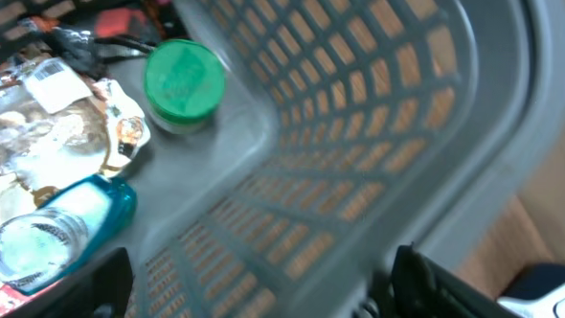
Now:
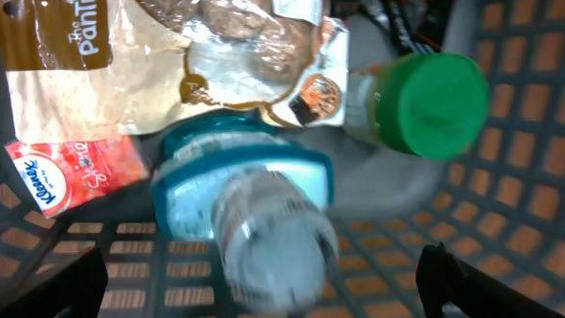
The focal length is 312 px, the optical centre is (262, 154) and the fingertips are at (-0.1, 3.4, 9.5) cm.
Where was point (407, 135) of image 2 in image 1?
[178, 112]
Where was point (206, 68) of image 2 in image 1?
[42, 179]
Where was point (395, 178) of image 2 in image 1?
[248, 129]
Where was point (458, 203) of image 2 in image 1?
[301, 107]
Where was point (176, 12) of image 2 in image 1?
out of view
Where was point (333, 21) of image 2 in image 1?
[102, 82]
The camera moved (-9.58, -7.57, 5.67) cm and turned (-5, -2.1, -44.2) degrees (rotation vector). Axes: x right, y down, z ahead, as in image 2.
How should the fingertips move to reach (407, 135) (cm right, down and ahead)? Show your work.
Same point in image 1: (178, 112)
Lens distortion: small
Without the rotation = (178, 112) rotated by (5, 2.1, 44.2) degrees = (251, 43)
Shift in x = 251 − 407 = -156 px
Pixels from centre = 251 − 262 = -11 px
Depth = (focal length × move right − pixels from centre × move ahead) ÷ shift = (312 × (-9.58) − (-11) × 5.67) ÷ (-156) = (-2988.96 − (-62.37)) ÷ (-156) = -2926.59 ÷ (-156) = 18.8 cm
Right of the camera = (x − centre x) × depth ÷ focal length = (407 − 262) × 18.8 ÷ 312 = 8.7 cm
Down from the camera = (y − centre y) × depth ÷ focal length = (135 − 154) × 18.8 ÷ 312 = -1.1 cm
From the fingertips = (right, down, depth) − fingertips = (8.7, -1.1, 18.8) − (-0.1, 3.4, 9.5) = (8.8, -4.5, 9.3) cm
Between the fingers? no
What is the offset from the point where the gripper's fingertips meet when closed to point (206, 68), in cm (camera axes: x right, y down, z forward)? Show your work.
Same point in image 1: (42, 179)
Lens distortion: small
Without the rotation = (42, 179) rotated by (5, 2.1, 44.2) degrees = (108, -1)
Shift in x = 108 − 206 = -98 px
Pixels from centre = 108 − 262 = -154 px
Depth = (focal length × move right − pixels from centre × move ahead) ÷ shift = (312 × (-9.58) − (-154) × 5.67) ÷ (-98) = (-2988.96 − (-873.18)) ÷ (-98) = -2115.78 ÷ (-98) = 21.6 cm
Right of the camera = (x − centre x) × depth ÷ focal length = (206 − 262) × 21.6 ÷ 312 = -3.9 cm
Down from the camera = (y − centre y) × depth ÷ focal length = (68 − 154) × 21.6 ÷ 312 = -6.0 cm
From the fingertips = (right, down, depth) − fingertips = (-3.9, -6.0, 21.6) − (-0.1, 3.4, 9.5) = (-3.8, -9.4, 12.1) cm
Between the fingers? no
